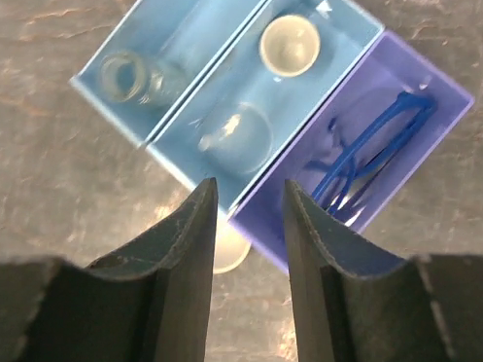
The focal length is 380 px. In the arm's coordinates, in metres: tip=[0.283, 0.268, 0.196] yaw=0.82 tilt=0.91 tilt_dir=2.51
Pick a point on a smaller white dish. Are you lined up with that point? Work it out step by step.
Smaller white dish: pixel (291, 40)
Where the gripper would land if lowered straight down: (277, 169)
Offset right in the image: about 0.008 m
Offset up in the image: about 0.098 m
Image right, in the arm's axes = (cos(yaw), sin(yaw)) = (cos(0.82), sin(0.82)) = (0.682, 0.731)
Image up, in the arm's axes = (-sin(yaw), cos(yaw)) = (-0.731, 0.682)
Move = offset right * image right + offset up * image up = 0.008 * (0.682, 0.731) + 0.098 * (-0.731, 0.682) = (-0.066, 0.073) m
Goal = tip + move = (0.283, 0.268) + (-0.066, 0.073) = (0.217, 0.341) m
Length of the move = sqrt((-0.066)^2 + 0.073^2) = 0.098 m
Lined up (within 0.02 m)? 0.098 >= 0.02, so no
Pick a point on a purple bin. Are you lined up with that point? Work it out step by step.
Purple bin: pixel (392, 69)
Where the gripper would land if lowered straight down: (277, 169)
Offset right in the image: about 0.088 m
Offset up in the image: about 0.076 m
Image right, in the arm's axes = (cos(yaw), sin(yaw)) = (cos(0.82), sin(0.82)) = (0.682, 0.731)
Image up, in the arm's axes = (-sin(yaw), cos(yaw)) = (-0.731, 0.682)
Move = offset right * image right + offset up * image up = 0.088 * (0.682, 0.731) + 0.076 * (-0.731, 0.682) = (0.004, 0.116) m
Goal = tip + move = (0.283, 0.268) + (0.004, 0.116) = (0.287, 0.384) m
Length of the move = sqrt(0.004^2 + 0.116^2) = 0.116 m
Lined up (within 0.02 m)? 0.116 >= 0.02, so no
